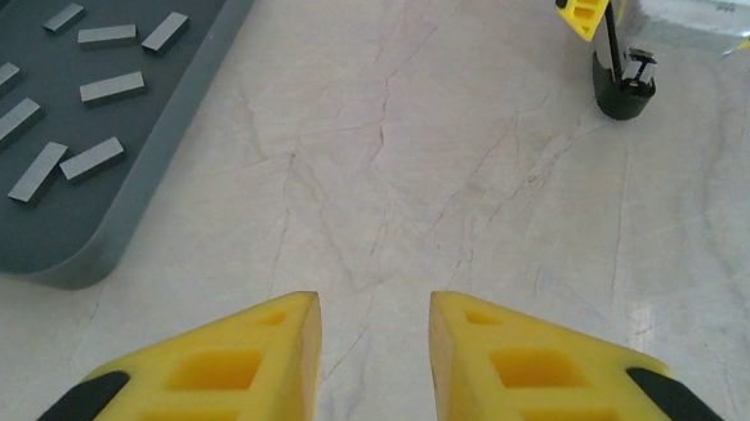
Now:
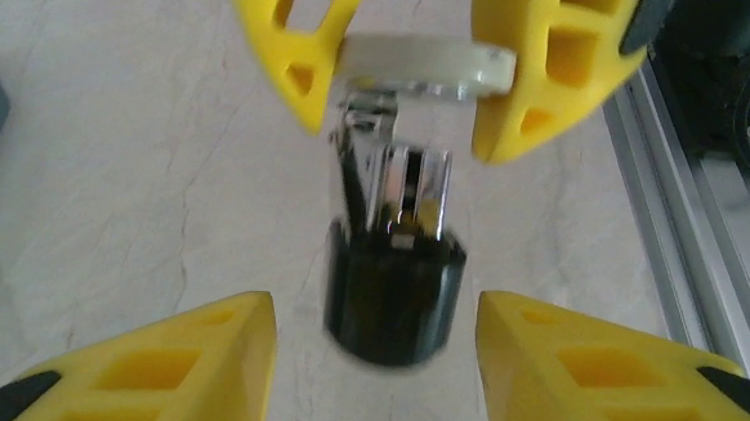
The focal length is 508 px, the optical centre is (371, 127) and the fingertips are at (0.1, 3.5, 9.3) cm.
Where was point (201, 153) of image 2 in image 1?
[403, 54]
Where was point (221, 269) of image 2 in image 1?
[411, 141]
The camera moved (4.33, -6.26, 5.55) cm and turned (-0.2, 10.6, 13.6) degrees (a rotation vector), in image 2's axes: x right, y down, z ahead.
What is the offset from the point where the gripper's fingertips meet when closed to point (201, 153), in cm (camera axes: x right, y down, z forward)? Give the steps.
In image 1: (403, 54)
Lens distortion: small
With the camera's turn undone = (403, 54) rotated by (0.2, -10.6, -13.6) degrees = (291, 57)
Disparity in y = 57 - 153 = -96 px
Pixels from centre = 57 - 127 = -70 px
Depth = (focal length × move down - pixels from centre × move ahead) / disparity = (508 × (-6.26) - (-70) × 5.55) / (-96) = (-3180.08 - (-388.5)) / (-96) = -2791.58 / (-96) = 29.1 cm
Right of the camera = (x - centre x) × depth / focal length = (201 - 371) × 29.1 / 508 = -9.7 cm
Down from the camera = (y - centre y) × depth / focal length = (153 - 127) × 29.1 / 508 = 1.5 cm
Offset = (right, down, depth) - fingertips = (-9.7, 1.5, 29.1) - (0.1, 3.5, 9.3) = (-9.8, -2.0, 19.8) cm
Between the fingers? no
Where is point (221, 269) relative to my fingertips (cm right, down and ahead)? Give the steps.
In image 1: (411, 141)
Lens distortion: small
With the camera's turn undone = (411, 141) rotated by (0.2, -10.6, -13.6) degrees = (320, 141)
Disparity in y = 141 - 269 = -128 px
Pixels from centre = 141 - 127 = 14 px
Depth = (focal length × move down - pixels from centre × move ahead) / disparity = (508 × (-6.26) - 14 × 5.55) / (-128) = (-3180.08 - 77.7) / (-128) = -3257.78 / (-128) = 25.5 cm
Right of the camera = (x - centre x) × depth / focal length = (221 - 371) × 25.5 / 508 = -7.5 cm
Down from the camera = (y - centre y) × depth / focal length = (269 - 127) × 25.5 / 508 = 7.1 cm
Offset = (right, down, depth) - fingertips = (-7.5, 7.1, 25.5) - (0.1, 3.5, 9.3) = (-7.6, 3.6, 16.2) cm
Between the fingers? no
